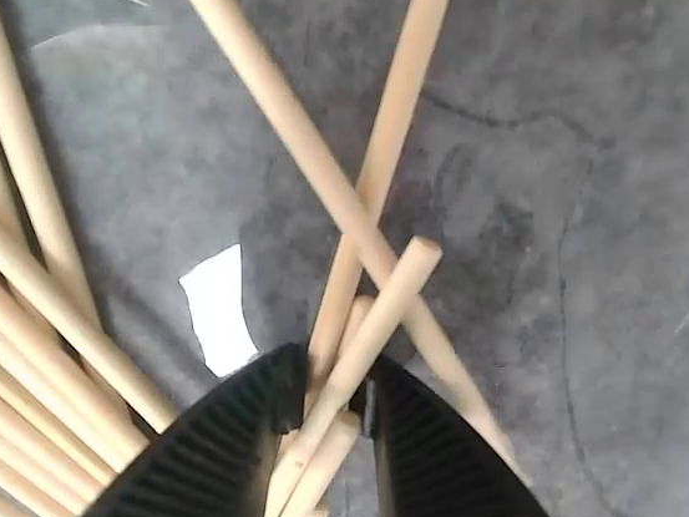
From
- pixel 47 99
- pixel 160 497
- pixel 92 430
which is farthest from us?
pixel 92 430

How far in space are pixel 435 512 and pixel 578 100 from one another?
0.075 m

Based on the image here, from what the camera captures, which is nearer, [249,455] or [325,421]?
[249,455]

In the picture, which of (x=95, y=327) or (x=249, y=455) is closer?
(x=249, y=455)

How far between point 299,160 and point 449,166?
0.093ft

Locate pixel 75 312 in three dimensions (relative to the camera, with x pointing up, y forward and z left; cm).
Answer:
(-1.1, 11.7, 5.5)

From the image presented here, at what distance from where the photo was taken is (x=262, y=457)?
9.8 cm

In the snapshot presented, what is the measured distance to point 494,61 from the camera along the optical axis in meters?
0.100

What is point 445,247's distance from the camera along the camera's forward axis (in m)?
0.112

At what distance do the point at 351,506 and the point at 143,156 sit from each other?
0.313 ft

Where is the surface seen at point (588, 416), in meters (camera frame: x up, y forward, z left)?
(-0.036, 0.126, -0.056)

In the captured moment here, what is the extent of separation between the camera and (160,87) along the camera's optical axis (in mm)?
104

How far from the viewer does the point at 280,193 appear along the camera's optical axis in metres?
0.110

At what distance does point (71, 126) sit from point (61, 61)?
0.011m

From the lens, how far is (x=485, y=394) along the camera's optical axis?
0.410 ft

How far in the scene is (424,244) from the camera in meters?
0.103

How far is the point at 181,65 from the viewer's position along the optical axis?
0.335 ft

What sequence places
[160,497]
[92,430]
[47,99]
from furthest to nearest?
[92,430] → [47,99] → [160,497]

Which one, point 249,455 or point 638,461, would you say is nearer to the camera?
point 249,455

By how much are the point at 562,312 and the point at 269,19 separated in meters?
0.081

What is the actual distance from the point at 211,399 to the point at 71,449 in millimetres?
45

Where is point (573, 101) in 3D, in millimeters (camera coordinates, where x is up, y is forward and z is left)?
(28, 101, -41)

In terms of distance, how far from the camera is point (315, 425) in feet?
0.386
